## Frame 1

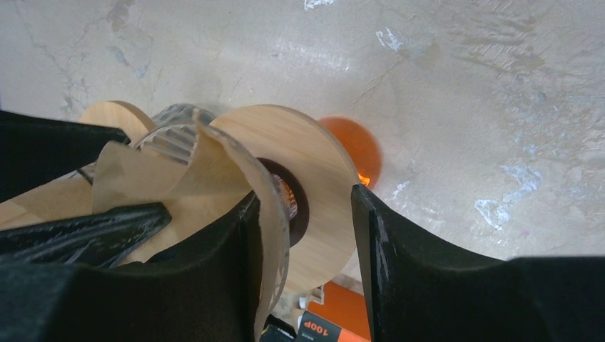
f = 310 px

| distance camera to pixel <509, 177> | 0.26 m |
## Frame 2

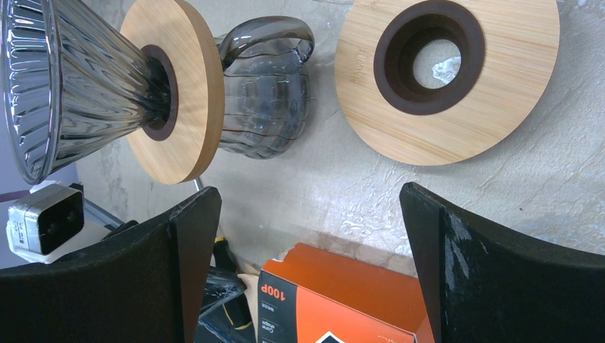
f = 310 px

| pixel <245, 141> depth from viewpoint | 0.24 m |
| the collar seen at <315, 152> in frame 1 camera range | 0.16 m |
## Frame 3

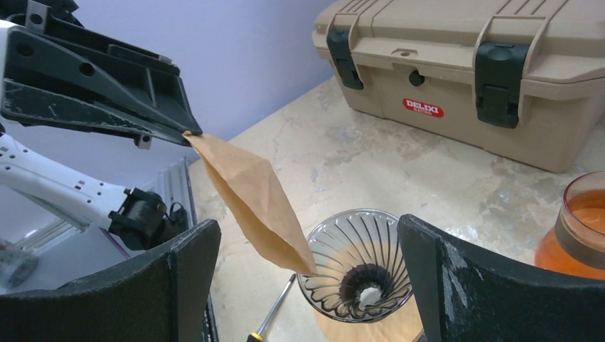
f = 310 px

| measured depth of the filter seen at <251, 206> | 0.18 m |
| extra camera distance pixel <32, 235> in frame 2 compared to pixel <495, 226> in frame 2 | 0.14 m |
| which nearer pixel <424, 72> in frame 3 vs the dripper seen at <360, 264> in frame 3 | the dripper seen at <360, 264> in frame 3 |
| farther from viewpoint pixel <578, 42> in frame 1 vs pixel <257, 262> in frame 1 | pixel <578, 42> in frame 1 |
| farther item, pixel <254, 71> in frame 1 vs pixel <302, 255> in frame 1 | pixel <254, 71> in frame 1 |
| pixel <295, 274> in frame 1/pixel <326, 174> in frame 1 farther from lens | pixel <295, 274> in frame 1 |
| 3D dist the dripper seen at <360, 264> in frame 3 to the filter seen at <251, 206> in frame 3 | 0.19 m |
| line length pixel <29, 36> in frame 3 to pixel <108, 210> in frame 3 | 0.37 m |
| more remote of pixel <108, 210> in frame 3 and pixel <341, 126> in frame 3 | pixel <341, 126> in frame 3 |
